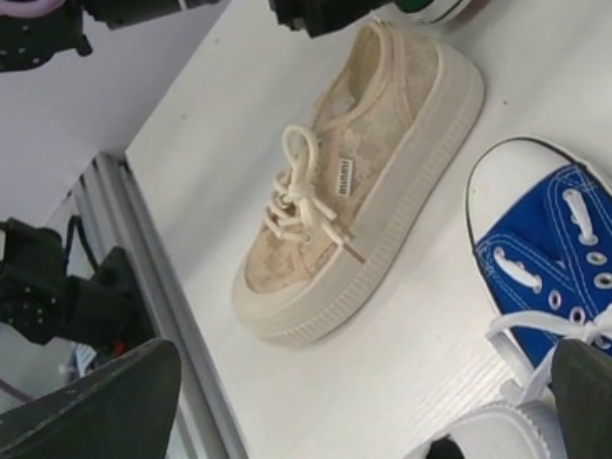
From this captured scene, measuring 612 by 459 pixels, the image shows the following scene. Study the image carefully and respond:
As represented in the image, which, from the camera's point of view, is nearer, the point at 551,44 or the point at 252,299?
the point at 551,44

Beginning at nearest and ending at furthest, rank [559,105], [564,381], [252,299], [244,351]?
[564,381] < [559,105] < [252,299] < [244,351]

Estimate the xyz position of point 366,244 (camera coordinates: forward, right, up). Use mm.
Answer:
(439, 41, -10)

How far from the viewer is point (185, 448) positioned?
0.548 m

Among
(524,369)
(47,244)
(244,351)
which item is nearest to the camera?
(524,369)

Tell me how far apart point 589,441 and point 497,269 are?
0.779 feet

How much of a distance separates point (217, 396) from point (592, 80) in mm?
373

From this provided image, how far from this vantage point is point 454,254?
42.0 centimetres

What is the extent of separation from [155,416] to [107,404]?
25 mm

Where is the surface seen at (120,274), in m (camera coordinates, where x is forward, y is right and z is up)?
(0.722, -0.195, -0.049)

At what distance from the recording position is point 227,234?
2.046 ft

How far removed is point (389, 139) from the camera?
1.404 ft

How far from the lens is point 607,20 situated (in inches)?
15.79

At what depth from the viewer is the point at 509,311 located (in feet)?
1.113

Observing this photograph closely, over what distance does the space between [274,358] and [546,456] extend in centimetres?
26.1

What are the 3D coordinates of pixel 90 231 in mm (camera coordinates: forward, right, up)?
(833, -260, -3)

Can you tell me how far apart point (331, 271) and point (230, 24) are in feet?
1.449

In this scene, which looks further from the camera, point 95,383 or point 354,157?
point 354,157

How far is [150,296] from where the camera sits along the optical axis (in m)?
0.673

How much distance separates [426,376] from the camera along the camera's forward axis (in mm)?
401

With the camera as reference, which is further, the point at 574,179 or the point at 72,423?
the point at 574,179

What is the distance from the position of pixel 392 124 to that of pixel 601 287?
0.637 feet

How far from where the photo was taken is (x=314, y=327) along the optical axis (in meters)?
0.460
